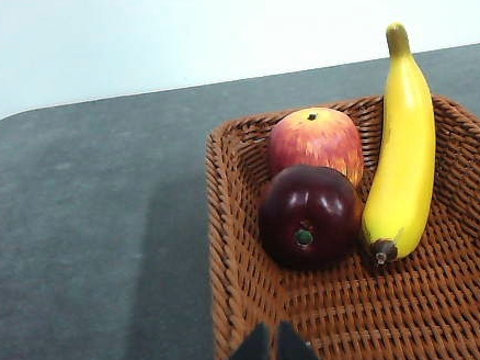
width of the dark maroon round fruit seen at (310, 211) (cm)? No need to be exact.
6

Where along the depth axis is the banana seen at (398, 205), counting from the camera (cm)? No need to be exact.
30

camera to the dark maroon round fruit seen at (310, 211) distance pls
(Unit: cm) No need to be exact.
29

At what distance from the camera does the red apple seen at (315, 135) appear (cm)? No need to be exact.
34

